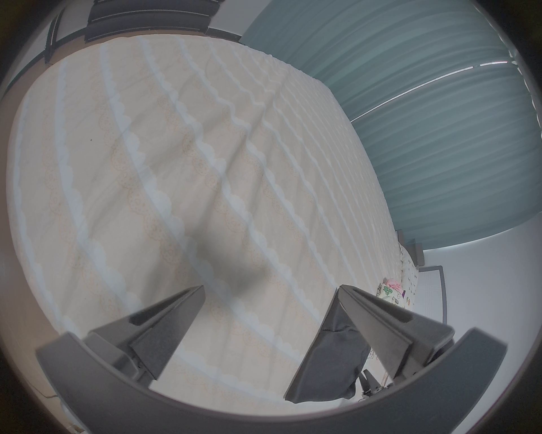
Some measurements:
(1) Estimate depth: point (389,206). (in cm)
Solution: It's about 131.6cm away.
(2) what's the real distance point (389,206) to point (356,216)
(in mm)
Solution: It's about 1367mm.
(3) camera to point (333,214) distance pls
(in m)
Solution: Depth: 0.320m.
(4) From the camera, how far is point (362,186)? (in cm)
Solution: Around 55.7cm.
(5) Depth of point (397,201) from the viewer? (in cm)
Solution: The depth is 124.1cm.
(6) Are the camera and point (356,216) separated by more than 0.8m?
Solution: No
